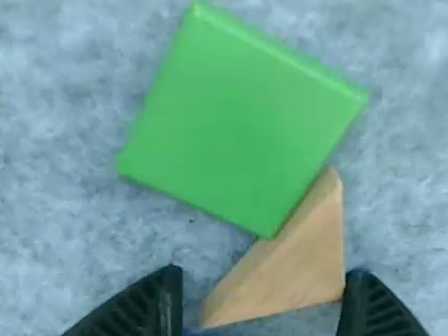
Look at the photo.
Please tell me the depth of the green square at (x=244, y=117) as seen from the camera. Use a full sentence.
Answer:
The z-distance from the camera to the green square at (x=244, y=117) is 88 mm.
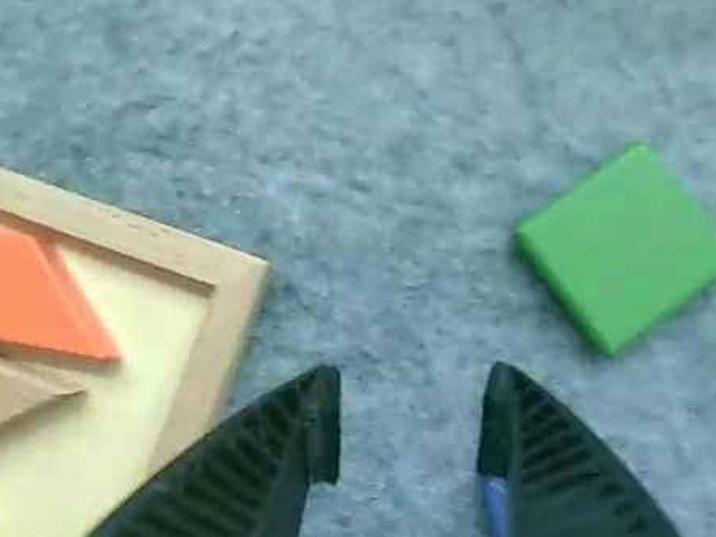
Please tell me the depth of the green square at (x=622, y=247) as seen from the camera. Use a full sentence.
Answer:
The z-distance from the camera to the green square at (x=622, y=247) is 160 mm.
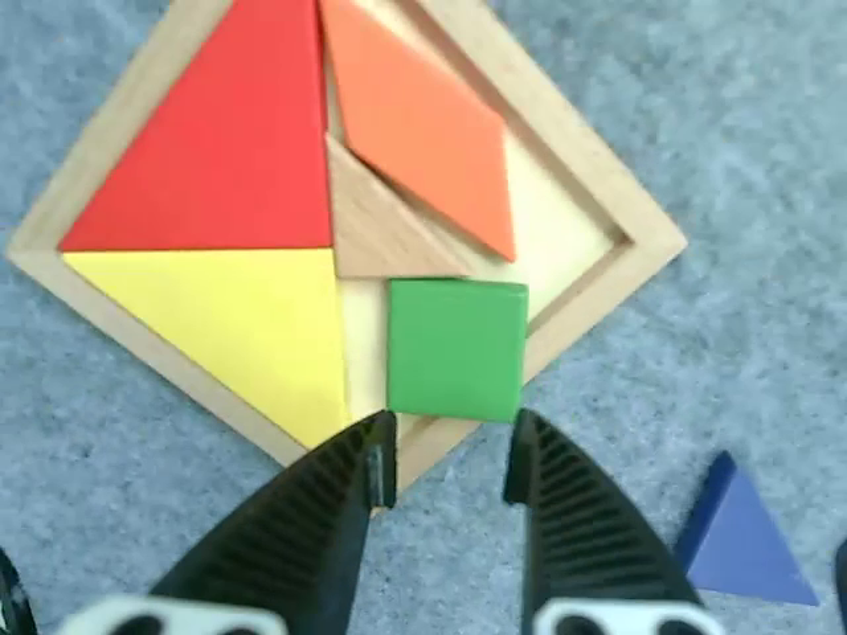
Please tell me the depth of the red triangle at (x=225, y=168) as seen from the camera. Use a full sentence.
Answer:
The z-distance from the camera to the red triangle at (x=225, y=168) is 140 mm.
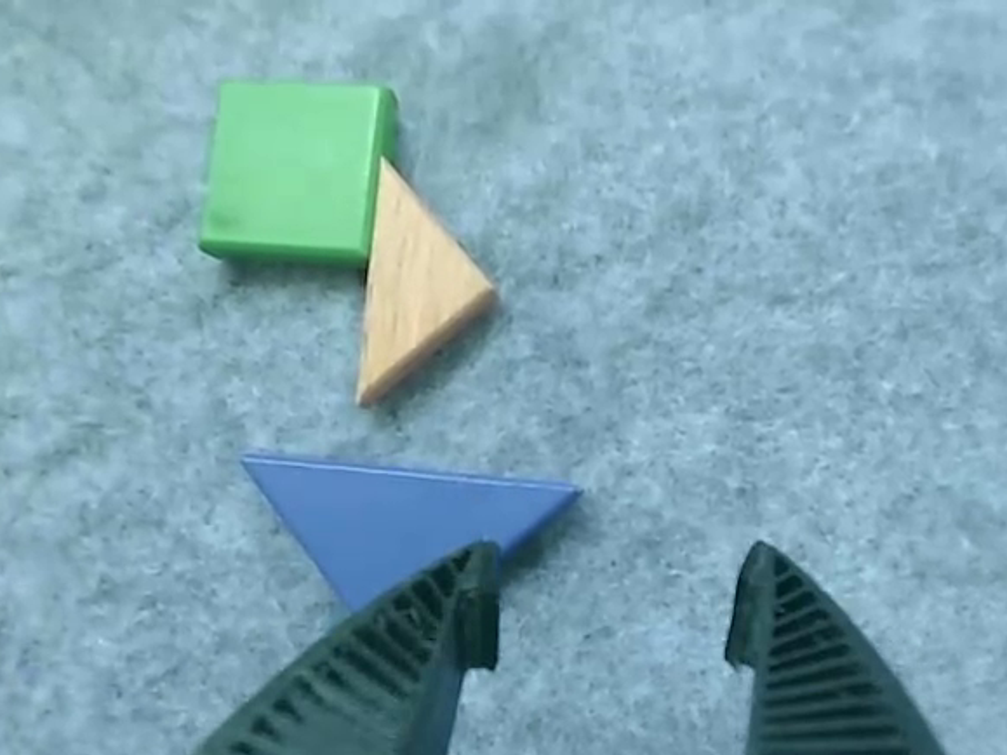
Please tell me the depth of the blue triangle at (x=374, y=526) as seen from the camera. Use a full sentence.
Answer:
The z-distance from the camera to the blue triangle at (x=374, y=526) is 147 mm.
